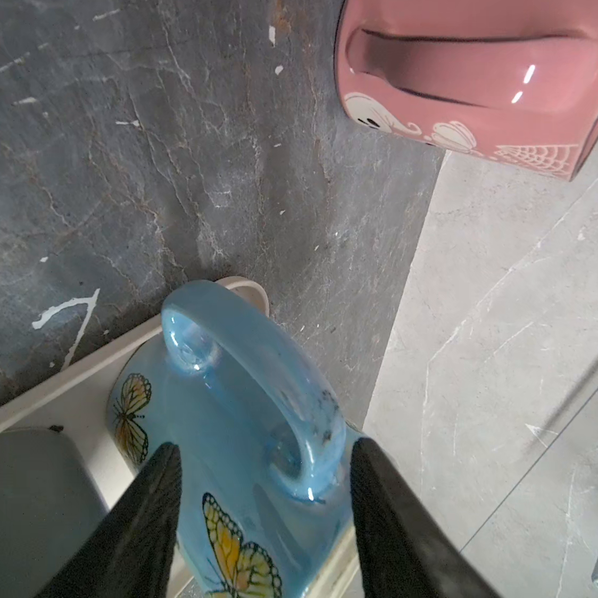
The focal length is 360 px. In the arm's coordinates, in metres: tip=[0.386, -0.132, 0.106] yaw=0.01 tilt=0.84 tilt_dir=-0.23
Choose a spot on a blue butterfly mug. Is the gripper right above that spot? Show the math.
Blue butterfly mug: at (263, 543)
Where the gripper would land: (94, 297)
Error right in the image ≈ -0.003 m
Error up in the image ≈ -0.039 m
Image right, in the arm's axes = (cos(yaw), sin(yaw)) = (cos(0.01), sin(0.01)) = (1.000, 0.010)
Image up, in the arm's axes = (-sin(yaw), cos(yaw)) = (-0.010, 1.000)
Move = error right · image right + error up · image up = -0.003 · (1.000, 0.010) + (-0.039) · (-0.010, 1.000) = (-0.003, -0.039) m
New position = tip + move = (0.386, -0.132) + (-0.003, -0.039) = (0.383, -0.171) m
Length of the move = √((-0.003)² + (-0.039)²) = 0.039 m
Lined up (within 0.02 m)? 0.039 ≥ 0.02, so no
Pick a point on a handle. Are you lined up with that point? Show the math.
Handle: at (536, 73)
Where the gripper would land: (94, 297)
Error right in the image ≈ 0.104 m
Error up in the image ≈ 0.076 m
Image right, in the arm's axes = (cos(yaw), sin(yaw)) = (cos(0.01), sin(0.01)) = (1.000, 0.010)
Image up, in the arm's axes = (-sin(yaw), cos(yaw)) = (-0.010, 1.000)
Move = error right · image right + error up · image up = 0.104 · (1.000, 0.010) + 0.076 · (-0.010, 1.000) = (0.103, 0.077) m
New position = tip + move = (0.386, -0.132) + (0.103, 0.077) = (0.489, -0.055) m
Length of the move = √(0.103² + 0.077²) = 0.129 m
Lined up (within 0.02 m)? 0.129 ≥ 0.02, so no
